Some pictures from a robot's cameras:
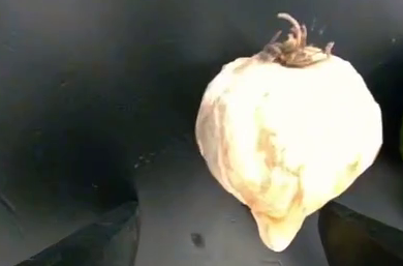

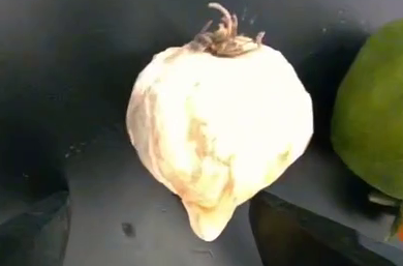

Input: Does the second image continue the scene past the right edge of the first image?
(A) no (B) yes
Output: B
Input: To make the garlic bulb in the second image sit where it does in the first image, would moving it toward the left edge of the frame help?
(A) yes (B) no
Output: B
